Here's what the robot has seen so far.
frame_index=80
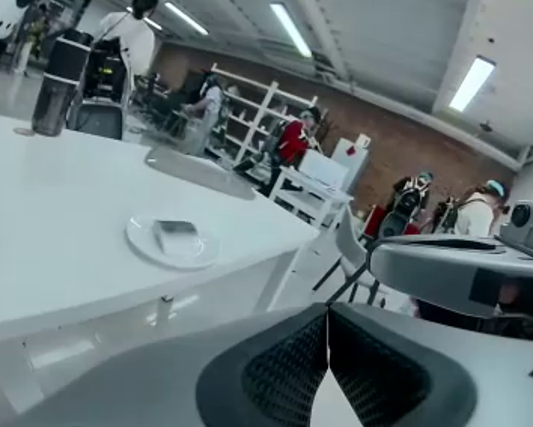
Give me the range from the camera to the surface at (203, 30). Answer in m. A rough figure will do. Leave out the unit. 4.4
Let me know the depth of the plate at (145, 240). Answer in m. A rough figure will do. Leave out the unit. 0.3
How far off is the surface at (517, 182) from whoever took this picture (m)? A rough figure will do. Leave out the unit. 2.4
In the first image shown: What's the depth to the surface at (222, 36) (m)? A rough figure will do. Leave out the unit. 4.8
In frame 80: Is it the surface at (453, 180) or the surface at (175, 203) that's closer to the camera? surface at (175, 203)
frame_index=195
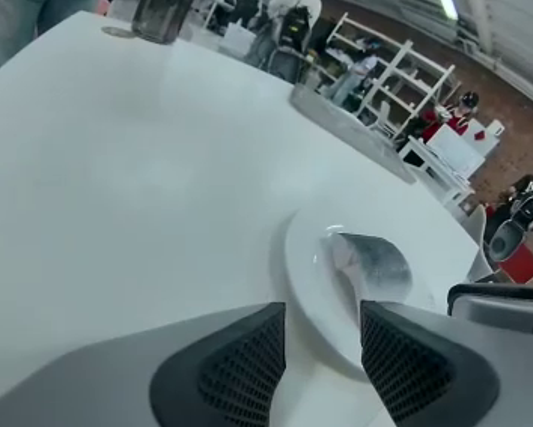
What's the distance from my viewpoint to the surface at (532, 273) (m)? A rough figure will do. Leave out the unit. 1.8
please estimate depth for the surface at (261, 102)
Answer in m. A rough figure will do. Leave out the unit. 0.3
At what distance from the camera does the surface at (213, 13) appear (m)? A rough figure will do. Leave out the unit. 4.1
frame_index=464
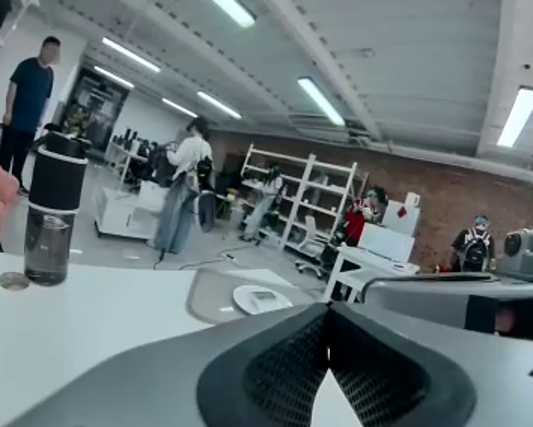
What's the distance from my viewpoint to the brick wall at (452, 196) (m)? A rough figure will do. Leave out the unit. 3.0
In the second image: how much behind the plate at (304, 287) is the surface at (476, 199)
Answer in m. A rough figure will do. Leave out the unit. 2.5
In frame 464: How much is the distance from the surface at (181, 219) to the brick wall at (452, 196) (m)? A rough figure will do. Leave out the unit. 4.1
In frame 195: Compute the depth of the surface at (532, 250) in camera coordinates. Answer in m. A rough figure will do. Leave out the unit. 1.9
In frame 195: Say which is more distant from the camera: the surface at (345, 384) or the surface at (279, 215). surface at (279, 215)
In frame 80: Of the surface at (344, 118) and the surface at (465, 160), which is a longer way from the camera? surface at (344, 118)
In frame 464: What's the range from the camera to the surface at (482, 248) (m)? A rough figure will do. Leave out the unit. 1.9
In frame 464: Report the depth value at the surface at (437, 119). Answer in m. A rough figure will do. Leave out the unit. 2.6
